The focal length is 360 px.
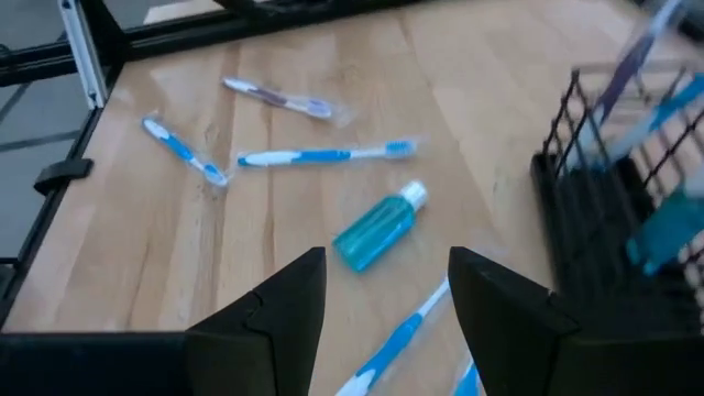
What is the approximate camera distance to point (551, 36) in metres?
0.443

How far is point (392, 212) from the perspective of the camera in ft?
0.951

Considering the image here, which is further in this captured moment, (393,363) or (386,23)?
(386,23)

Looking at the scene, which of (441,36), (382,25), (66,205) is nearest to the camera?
(66,205)

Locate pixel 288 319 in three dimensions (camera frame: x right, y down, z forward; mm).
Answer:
(-12, 22, 66)

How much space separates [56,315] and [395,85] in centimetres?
39.9

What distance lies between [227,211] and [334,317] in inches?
5.90

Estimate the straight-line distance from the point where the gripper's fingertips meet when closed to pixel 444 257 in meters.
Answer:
0.184

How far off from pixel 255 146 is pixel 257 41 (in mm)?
232

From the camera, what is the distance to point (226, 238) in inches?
12.52

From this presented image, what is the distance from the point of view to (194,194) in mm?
355

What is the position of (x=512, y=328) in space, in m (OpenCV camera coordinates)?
(0.032, 0.026, 0.071)

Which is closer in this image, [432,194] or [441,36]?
[432,194]

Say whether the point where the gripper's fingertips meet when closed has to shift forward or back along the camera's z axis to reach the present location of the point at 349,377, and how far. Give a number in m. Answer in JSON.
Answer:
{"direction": "forward", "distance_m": 0.127}

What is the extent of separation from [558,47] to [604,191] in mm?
236

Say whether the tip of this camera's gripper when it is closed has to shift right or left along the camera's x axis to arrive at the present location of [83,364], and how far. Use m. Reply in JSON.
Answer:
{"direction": "left", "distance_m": 0.038}

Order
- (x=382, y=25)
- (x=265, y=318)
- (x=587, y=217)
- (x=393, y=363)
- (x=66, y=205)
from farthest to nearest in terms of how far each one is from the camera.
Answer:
(x=382, y=25)
(x=66, y=205)
(x=587, y=217)
(x=393, y=363)
(x=265, y=318)

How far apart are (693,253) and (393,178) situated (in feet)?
0.759

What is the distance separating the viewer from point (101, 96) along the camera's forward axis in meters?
0.474

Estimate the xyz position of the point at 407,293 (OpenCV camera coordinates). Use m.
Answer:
(0.041, 0.070, 0.267)

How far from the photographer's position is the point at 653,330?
0.217m

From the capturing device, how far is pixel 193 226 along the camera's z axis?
330 mm

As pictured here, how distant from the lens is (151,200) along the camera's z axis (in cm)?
35.7

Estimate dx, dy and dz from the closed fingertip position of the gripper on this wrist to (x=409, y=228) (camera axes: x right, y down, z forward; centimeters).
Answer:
(3.6, 0.5, 18.4)

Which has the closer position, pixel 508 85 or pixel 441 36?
pixel 508 85

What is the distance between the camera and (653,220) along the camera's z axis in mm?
223

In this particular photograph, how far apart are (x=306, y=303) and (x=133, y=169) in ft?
1.284
